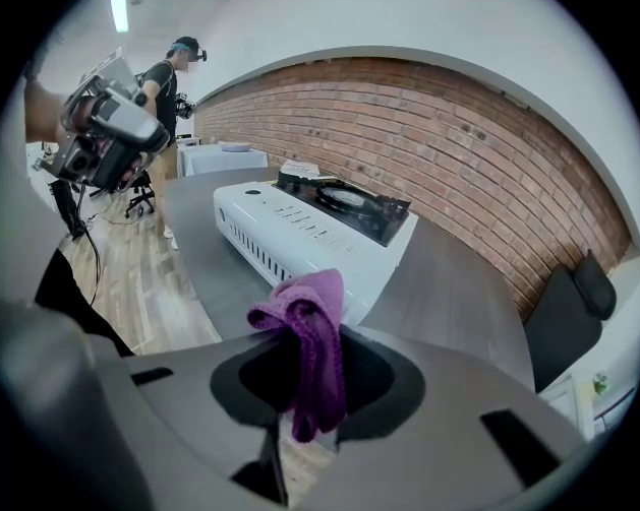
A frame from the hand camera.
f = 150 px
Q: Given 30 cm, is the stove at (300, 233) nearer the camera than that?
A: yes
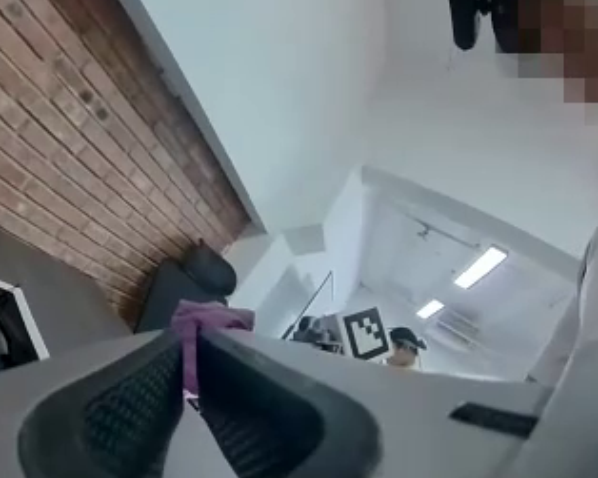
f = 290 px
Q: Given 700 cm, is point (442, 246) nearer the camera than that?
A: yes
